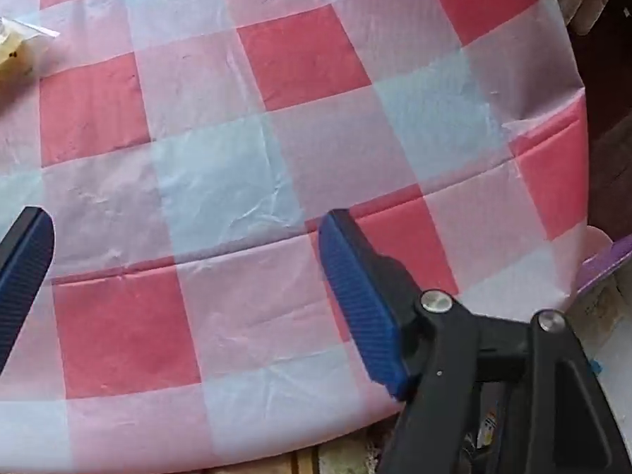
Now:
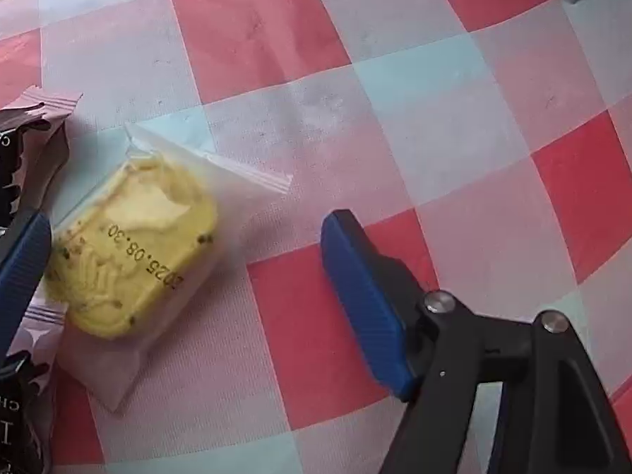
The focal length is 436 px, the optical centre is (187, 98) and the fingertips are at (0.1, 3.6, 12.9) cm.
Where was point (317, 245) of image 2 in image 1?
[75, 68]
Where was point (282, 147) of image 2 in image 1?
[71, 24]
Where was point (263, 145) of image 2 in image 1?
[62, 24]
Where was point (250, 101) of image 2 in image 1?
[63, 6]
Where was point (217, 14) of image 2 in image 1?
out of view
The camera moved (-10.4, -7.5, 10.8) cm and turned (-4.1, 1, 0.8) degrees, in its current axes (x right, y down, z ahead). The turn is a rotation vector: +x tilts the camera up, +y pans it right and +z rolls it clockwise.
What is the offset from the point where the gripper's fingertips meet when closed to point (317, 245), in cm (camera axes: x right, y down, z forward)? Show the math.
Same point in image 1: (75, 68)
Lens distortion: large, but it mostly cancels out here
With the camera's turn undone = (75, 68) rotated by (4.1, -1, -0.8) degrees = (65, 38)
Parallax in x = 65 - 317 = -252 px
Pixels from centre = 65 - 187 = -122 px
Depth = (focal length * move right - pixels from centre * move ahead) / parallax = (436 * (-10.4) - (-122) * 10.8) / (-252) = (-4534.4 - (-1317.6)) / (-252) = -3216.8 / (-252) = 12.8 cm
Right of the camera ≈ 4.1 cm
Down from the camera ≈ 4.6 cm
Offset = (right, down, depth) - fingertips = (4.1, 4.6, 12.8) - (0.1, 3.6, 12.9) = (4.0, 1.0, -0.1) cm
Would closing now pinch that exact spot? maybe
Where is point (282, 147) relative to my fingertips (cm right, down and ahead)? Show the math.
Same point in image 1: (71, 24)
Lens distortion: small
With the camera's turn undone = (71, 24) rotated by (4.1, -1, -0.8) degrees = (60, -7)
Parallax in x = 60 - 282 = -222 px
Pixels from centre = 60 - 187 = -127 px
Depth = (focal length * move right - pixels from centre * move ahead) / parallax = (436 * (-10.4) - (-127) * 10.8) / (-222) = (-4534.4 - (-1371.6)) / (-222) = -3162.8 / (-222) = 14.2 cm
Right of the camera = (x - centre x) * depth / focal length = (282 - 187) * 14.2 / 436 = 3.1 cm
Down from the camera = (y - centre y) * depth / focal length = (147 - 98) * 14.2 / 436 = 1.6 cm
Offset = (right, down, depth) - fingertips = (3.1, 1.6, 14.2) - (0.1, 3.6, 12.9) = (3.0, -2.0, 1.3) cm
Would closing now pinch that exact spot? no
